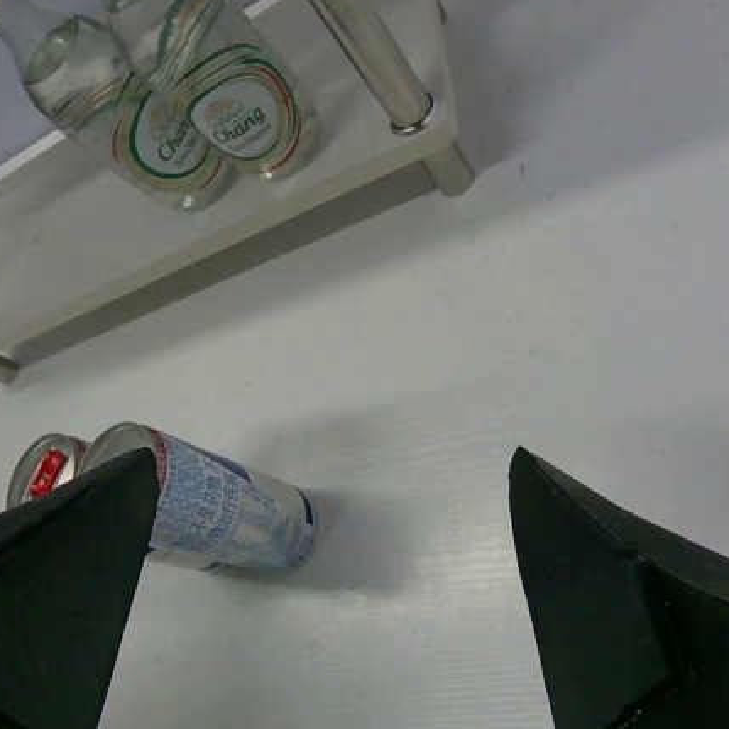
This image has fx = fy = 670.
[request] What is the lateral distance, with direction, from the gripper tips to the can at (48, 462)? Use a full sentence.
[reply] With respect to the gripper tips, the lateral displacement of the can at (48, 462) is 14.8 centimeters to the left.
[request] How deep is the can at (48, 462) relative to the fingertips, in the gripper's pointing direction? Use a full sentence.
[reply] The remaining forward travel before the fingers are even with the can at (48, 462) is 9.9 centimeters.
